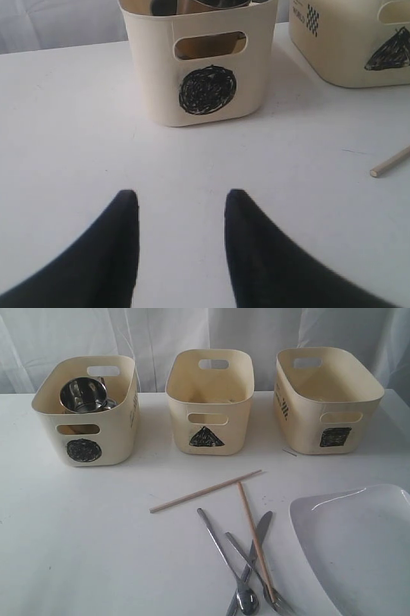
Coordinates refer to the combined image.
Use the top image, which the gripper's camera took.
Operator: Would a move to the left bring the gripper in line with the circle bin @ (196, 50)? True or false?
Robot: false
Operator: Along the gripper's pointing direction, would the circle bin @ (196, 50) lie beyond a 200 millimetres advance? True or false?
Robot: true
